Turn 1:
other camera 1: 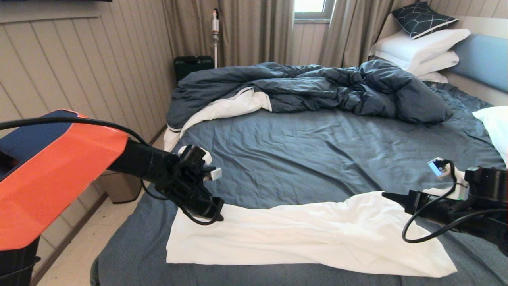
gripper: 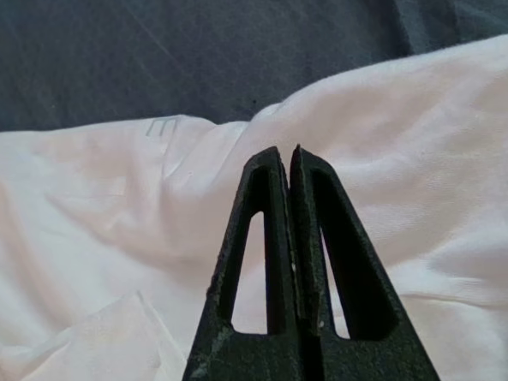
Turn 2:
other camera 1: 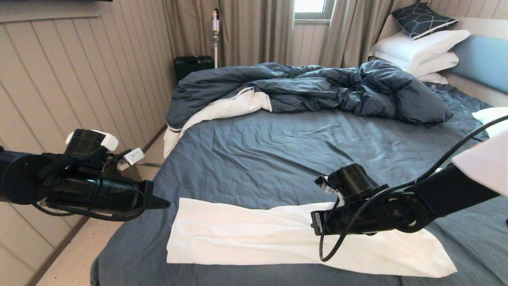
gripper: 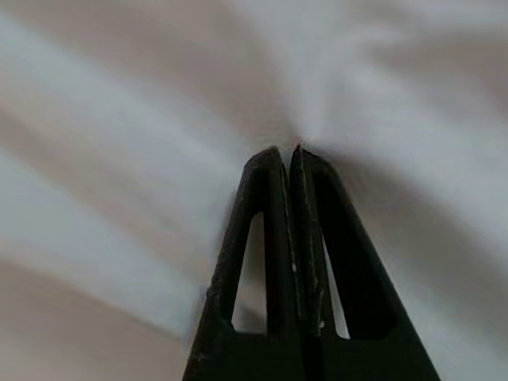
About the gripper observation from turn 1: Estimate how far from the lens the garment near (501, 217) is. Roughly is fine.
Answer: 163 mm
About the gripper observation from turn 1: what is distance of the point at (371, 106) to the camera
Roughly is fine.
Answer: 194 mm
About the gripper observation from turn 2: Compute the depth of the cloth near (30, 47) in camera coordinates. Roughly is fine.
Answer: 121 mm
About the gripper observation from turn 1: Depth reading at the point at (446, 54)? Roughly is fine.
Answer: 191 mm
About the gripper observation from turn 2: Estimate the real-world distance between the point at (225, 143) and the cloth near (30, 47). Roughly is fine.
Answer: 49 mm
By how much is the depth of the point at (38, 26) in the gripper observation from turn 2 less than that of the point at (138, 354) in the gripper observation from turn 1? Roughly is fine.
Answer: 77 mm
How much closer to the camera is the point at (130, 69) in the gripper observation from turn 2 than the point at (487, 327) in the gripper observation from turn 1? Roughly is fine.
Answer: 34 mm
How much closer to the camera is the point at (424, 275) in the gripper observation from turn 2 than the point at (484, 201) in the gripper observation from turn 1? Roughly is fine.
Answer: 51 mm
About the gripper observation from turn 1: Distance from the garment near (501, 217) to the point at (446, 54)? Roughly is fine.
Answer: 62 mm
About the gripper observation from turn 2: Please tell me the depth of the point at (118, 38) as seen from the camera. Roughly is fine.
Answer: 117 mm
